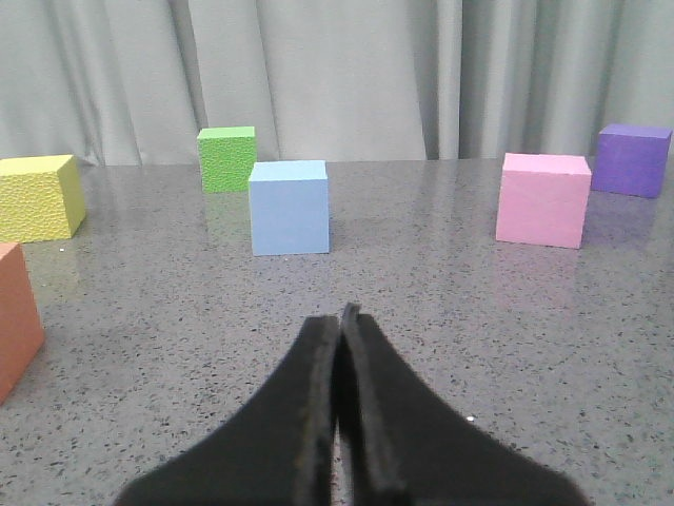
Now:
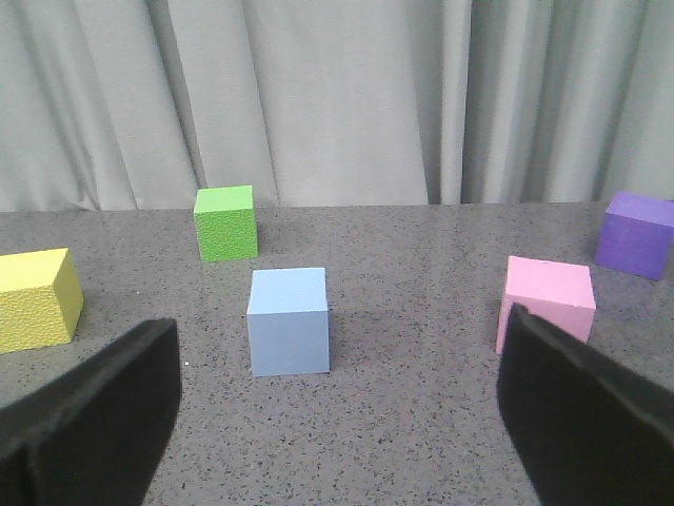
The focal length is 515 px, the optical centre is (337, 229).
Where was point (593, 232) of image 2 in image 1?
hidden
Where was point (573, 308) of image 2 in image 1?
[569, 176]
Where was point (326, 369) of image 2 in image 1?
[326, 250]
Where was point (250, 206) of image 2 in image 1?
[252, 135]
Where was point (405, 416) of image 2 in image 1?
[405, 277]
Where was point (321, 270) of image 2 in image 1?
[321, 162]
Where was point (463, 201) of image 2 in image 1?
[461, 157]
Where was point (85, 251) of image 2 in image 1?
[89, 187]
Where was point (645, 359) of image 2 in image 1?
[644, 241]
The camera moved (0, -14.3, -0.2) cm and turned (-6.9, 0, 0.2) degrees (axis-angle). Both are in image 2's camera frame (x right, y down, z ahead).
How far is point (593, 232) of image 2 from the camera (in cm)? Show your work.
Match in image 1: hidden, so can't triangulate
Depth ~ 59.5 cm
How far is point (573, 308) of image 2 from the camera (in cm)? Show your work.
Match in image 1: (569, 176)
Lens distortion: small
With the camera's turn undone = (569, 176) rotated by (6.9, 0, -0.2) degrees = (573, 111)
Shift in y = 111 - 308 = -197 px
Pixels from centre = 111 - 229 = -118 px
Depth = (focal length * move down - pixels from centre * move ahead) / shift = (515 * (-14.3) - (-118) * (-0.2)) / (-197) = (-7364.5 - 23.6) / (-197) = -7388.1 / (-197) = 37.5 cm
